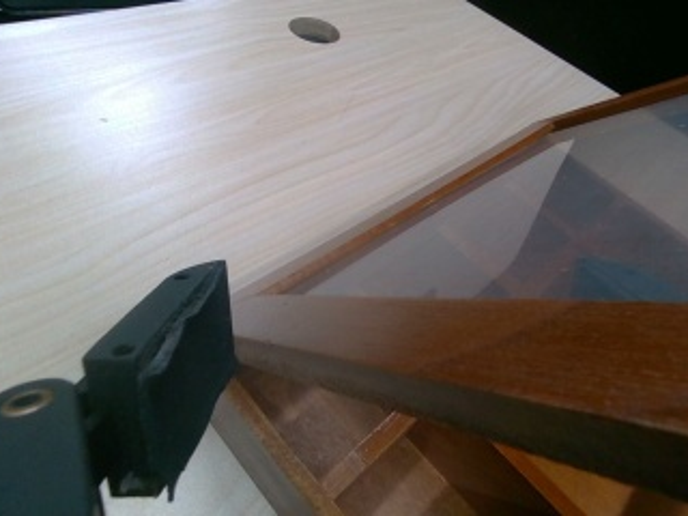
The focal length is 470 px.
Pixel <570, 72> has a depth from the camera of 52 centimetres.
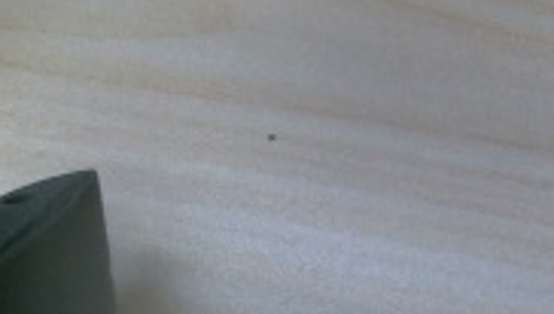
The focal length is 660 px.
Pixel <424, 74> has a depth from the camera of 12 centimetres.
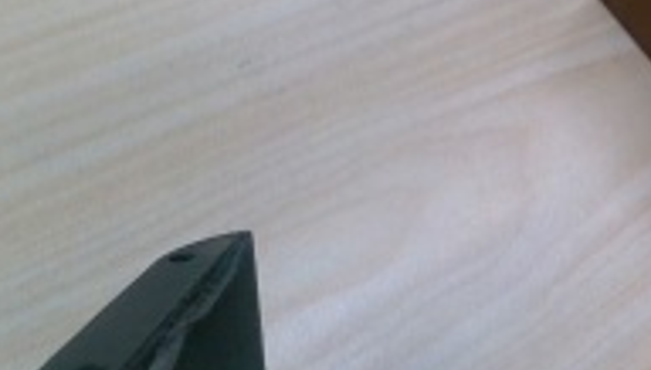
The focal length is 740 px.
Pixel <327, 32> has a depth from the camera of 19 centimetres.
